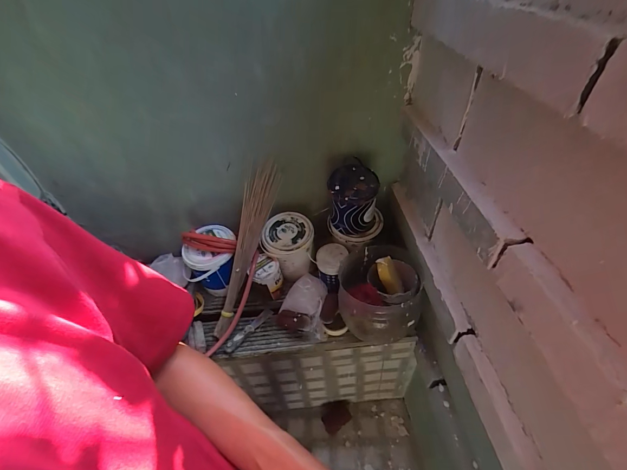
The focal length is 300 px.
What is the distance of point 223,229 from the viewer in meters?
1.051

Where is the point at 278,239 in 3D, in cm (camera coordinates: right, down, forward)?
(-11.8, 1.4, 101.1)

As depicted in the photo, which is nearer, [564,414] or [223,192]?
[564,414]

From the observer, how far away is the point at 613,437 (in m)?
0.331

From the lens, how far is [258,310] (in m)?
1.064

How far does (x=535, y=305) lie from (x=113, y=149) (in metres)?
1.144

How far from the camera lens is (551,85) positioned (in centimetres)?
36.0

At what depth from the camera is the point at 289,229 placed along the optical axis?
103.9 centimetres

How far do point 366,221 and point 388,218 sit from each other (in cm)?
19.7

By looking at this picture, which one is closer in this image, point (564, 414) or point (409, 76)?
point (564, 414)

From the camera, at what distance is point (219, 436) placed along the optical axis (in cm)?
31.3

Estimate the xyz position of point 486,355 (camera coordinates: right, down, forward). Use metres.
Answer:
(0.354, 0.247, 0.625)

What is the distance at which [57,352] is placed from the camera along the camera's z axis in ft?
0.562

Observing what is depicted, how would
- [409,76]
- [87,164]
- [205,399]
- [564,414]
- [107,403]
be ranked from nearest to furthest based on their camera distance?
1. [107,403]
2. [205,399]
3. [564,414]
4. [409,76]
5. [87,164]

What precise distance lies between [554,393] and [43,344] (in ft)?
2.326

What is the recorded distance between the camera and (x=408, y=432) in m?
1.201

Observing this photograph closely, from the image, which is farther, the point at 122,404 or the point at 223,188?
the point at 223,188

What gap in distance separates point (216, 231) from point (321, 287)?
1.337ft

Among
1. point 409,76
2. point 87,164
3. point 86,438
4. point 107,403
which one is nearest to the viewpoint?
point 86,438

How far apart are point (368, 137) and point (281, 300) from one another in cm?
67.2

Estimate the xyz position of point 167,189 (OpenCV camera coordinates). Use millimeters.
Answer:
(-502, -156, 1034)

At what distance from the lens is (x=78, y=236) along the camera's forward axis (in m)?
0.238

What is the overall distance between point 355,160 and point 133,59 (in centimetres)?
65.8
